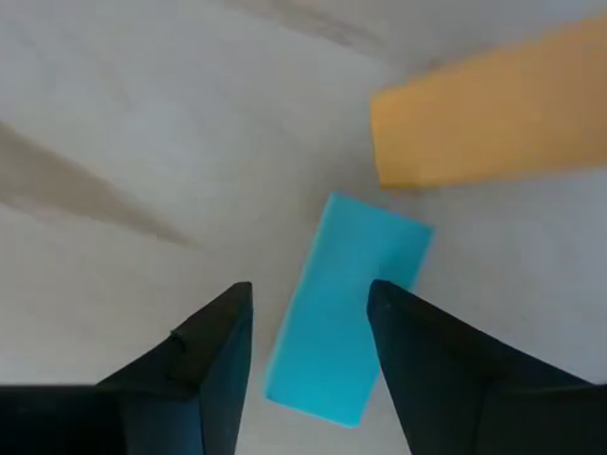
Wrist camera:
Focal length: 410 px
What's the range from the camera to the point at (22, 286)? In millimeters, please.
130 mm.
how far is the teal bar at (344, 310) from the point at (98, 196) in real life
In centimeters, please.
8.5 cm.
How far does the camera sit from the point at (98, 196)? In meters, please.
0.127 m.
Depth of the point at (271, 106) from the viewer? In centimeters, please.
12.2 cm.
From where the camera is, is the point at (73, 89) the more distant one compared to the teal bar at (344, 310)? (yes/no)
Yes.
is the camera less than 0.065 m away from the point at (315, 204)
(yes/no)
No.
